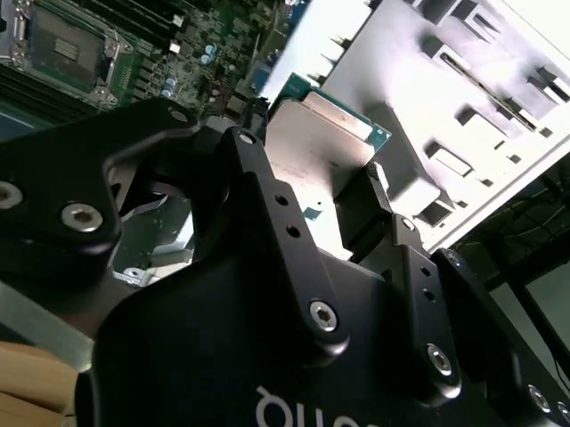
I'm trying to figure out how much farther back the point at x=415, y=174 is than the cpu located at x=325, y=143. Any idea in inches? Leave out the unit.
4.6

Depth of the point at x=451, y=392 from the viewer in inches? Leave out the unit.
2.8

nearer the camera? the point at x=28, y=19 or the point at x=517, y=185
point at x=28, y=19

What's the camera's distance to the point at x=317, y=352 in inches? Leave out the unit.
2.5

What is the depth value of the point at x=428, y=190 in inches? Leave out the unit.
10.2

